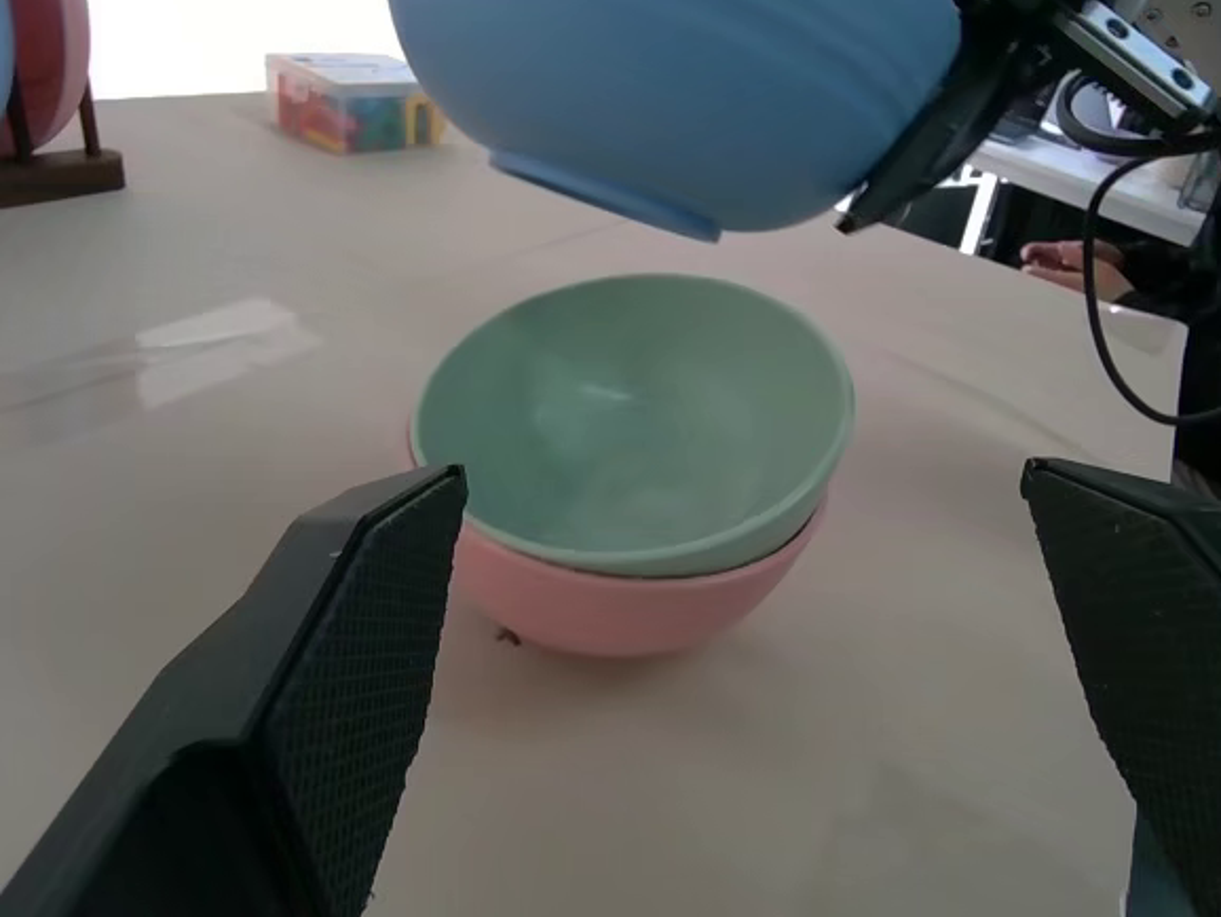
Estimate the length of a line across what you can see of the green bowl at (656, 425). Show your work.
Real size ≈ 11.6 cm
Edge pixels: (415, 425), (852, 425)
Apparent size = 852 − 415 = 437 px
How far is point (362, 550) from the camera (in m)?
0.073
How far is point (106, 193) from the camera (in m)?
0.514
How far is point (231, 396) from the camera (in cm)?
34.5
